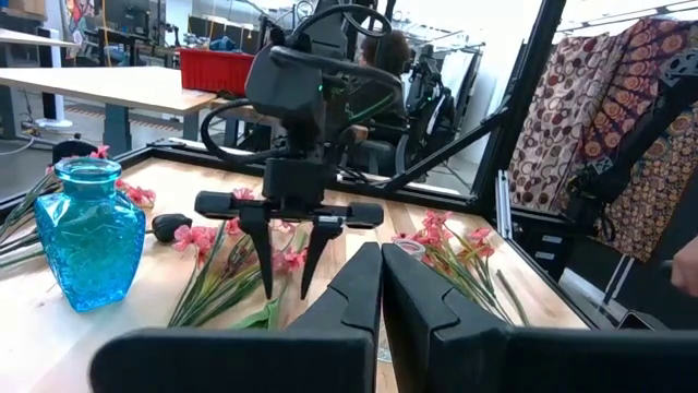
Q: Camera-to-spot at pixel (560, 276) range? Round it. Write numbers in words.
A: eighty-five centimetres
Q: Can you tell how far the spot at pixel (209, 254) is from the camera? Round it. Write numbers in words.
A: forty-one centimetres
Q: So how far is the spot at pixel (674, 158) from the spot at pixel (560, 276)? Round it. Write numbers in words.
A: one hundred ninety-three centimetres
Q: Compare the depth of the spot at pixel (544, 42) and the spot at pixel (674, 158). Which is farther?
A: the spot at pixel (674, 158)
